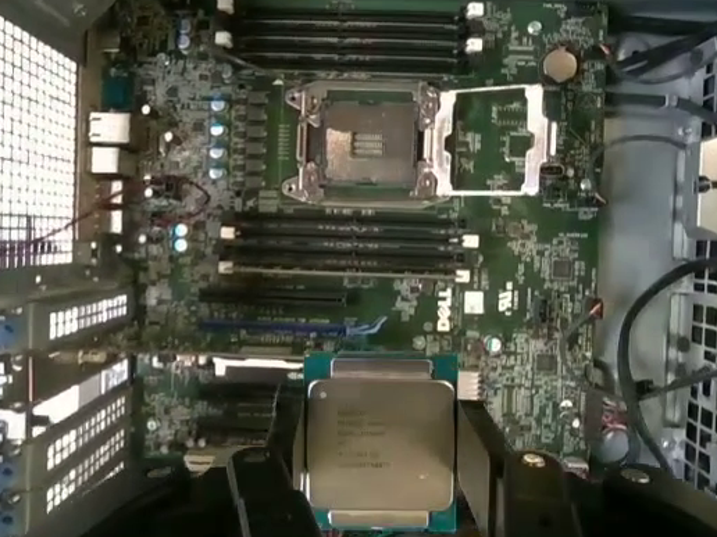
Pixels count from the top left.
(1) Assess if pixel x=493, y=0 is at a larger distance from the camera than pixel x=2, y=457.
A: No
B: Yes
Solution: B
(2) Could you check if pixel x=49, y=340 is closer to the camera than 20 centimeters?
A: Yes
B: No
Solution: B
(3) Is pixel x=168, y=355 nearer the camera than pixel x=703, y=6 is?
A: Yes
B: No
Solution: A
